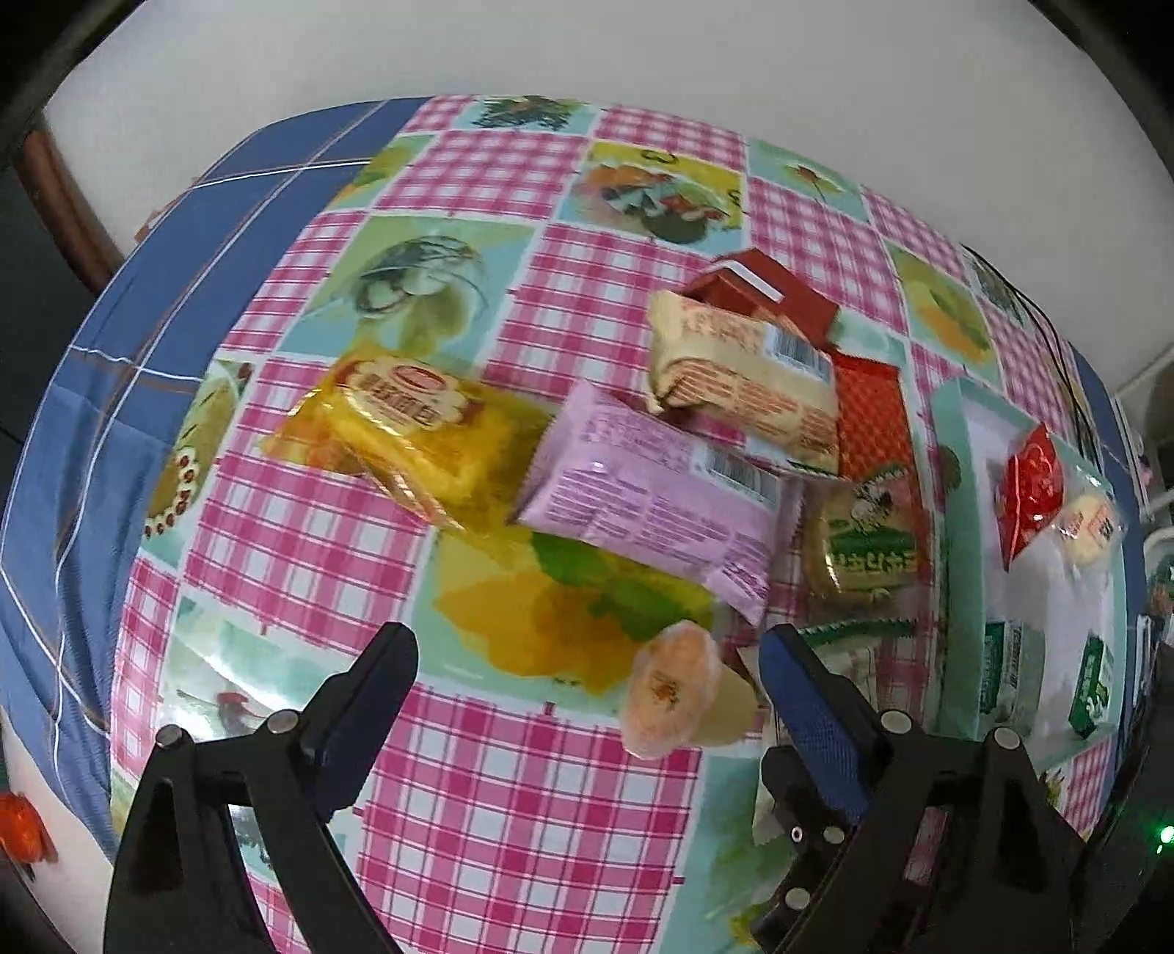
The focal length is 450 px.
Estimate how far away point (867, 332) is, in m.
0.229
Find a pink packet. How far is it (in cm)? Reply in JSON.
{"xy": [654, 507], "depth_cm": 14.0}
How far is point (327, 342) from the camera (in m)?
0.194
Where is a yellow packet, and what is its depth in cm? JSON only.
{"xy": [412, 434], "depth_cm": 13.2}
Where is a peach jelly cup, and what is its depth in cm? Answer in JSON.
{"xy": [672, 690], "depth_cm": 13.2}
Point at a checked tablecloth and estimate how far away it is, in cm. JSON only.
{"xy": [514, 808], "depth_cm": 13.8}
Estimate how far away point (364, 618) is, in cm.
15.6
